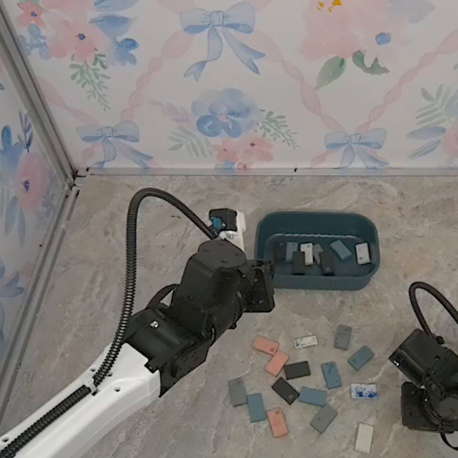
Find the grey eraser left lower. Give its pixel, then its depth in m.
(237, 390), 0.898 m
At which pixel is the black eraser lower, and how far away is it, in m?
(286, 391), 0.893 m
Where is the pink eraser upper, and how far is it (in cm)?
(271, 346), 94.5 cm
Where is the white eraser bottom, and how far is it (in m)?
(364, 434), 0.845 m
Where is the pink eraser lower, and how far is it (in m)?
(276, 363), 0.925 m
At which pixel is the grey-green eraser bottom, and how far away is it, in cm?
(325, 414), 87.0 cm
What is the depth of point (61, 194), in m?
1.240
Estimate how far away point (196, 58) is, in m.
1.034
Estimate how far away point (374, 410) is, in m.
0.873
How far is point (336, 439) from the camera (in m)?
0.845
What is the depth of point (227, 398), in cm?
88.7
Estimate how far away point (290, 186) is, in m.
1.200
